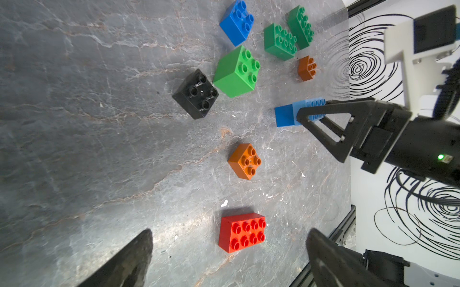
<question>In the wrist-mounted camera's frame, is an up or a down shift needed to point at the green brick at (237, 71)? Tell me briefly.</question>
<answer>It's up.</answer>
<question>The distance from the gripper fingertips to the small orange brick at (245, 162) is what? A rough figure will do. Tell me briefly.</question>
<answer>4 in.</answer>
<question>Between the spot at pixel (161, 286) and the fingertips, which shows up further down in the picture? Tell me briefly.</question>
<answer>The spot at pixel (161, 286) is further down in the picture.</answer>
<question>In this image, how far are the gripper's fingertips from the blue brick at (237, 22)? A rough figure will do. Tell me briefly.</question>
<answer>That's about 8 in.</answer>
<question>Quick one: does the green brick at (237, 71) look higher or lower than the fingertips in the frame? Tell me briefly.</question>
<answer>In the frame, the green brick at (237, 71) appears higher than the fingertips.</answer>
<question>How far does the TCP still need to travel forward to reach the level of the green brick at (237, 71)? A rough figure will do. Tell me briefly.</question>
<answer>Approx. 4 in.</answer>
